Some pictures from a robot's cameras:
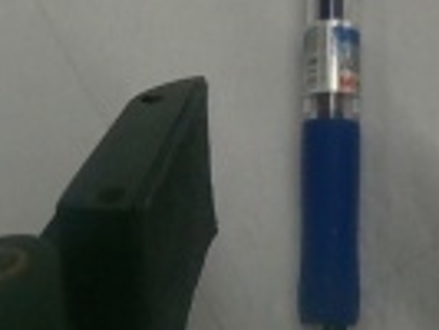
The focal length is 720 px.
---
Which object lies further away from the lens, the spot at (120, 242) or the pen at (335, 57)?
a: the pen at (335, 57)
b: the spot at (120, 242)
a: the pen at (335, 57)

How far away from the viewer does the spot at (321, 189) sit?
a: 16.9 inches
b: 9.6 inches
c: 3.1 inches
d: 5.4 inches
d: 5.4 inches

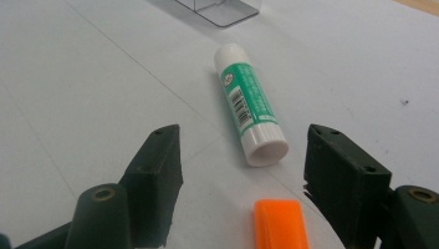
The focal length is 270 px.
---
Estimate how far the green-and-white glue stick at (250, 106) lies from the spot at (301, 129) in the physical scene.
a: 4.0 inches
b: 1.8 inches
b: 1.8 inches

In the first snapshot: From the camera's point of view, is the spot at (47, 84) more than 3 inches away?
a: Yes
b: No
a: Yes

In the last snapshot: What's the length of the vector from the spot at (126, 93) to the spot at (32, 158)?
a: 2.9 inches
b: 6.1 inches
a: 2.9 inches

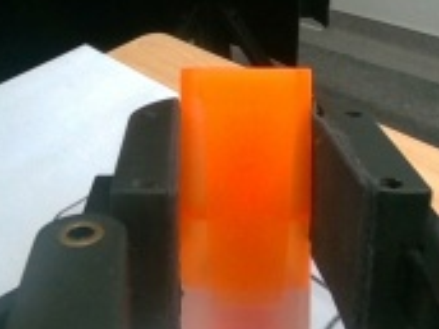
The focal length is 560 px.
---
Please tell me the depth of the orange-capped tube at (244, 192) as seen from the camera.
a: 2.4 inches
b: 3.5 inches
b: 3.5 inches

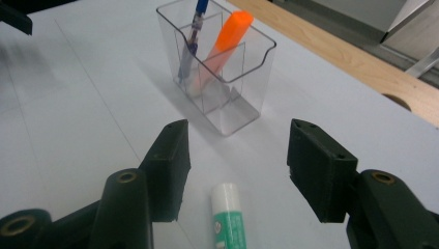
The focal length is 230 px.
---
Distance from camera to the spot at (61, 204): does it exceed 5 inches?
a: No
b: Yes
b: Yes

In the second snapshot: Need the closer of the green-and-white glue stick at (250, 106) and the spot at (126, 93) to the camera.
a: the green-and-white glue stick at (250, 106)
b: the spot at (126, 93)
a: the green-and-white glue stick at (250, 106)

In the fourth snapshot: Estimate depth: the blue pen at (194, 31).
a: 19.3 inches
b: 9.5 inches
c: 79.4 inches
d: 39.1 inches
b: 9.5 inches

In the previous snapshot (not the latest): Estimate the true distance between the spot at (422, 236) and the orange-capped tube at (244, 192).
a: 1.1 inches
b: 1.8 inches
a: 1.1 inches

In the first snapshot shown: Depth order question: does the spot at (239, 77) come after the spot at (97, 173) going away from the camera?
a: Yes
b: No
a: Yes

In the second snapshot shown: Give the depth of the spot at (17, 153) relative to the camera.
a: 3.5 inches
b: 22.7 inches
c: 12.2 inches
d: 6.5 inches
d: 6.5 inches

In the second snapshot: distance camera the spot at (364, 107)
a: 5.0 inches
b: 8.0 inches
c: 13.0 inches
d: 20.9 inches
b: 8.0 inches

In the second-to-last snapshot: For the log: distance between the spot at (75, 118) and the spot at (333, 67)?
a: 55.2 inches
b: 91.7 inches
a: 55.2 inches

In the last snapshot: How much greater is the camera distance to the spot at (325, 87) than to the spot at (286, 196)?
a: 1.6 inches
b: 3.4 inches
b: 3.4 inches

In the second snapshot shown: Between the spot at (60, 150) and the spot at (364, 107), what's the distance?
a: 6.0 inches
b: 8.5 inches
b: 8.5 inches

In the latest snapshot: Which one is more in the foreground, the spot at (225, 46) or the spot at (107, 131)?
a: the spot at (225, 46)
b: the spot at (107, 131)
a: the spot at (225, 46)

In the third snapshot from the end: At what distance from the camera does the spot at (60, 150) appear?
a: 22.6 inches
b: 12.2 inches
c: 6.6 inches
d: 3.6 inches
c: 6.6 inches

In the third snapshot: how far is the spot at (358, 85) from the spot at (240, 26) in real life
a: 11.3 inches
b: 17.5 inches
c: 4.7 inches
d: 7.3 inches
b: 17.5 inches

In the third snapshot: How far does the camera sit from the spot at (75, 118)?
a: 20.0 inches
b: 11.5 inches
a: 20.0 inches

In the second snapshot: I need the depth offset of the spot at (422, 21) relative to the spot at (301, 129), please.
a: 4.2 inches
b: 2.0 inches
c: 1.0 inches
a: 4.2 inches

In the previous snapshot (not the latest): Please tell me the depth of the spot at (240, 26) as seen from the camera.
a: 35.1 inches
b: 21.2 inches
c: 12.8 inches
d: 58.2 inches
d: 58.2 inches

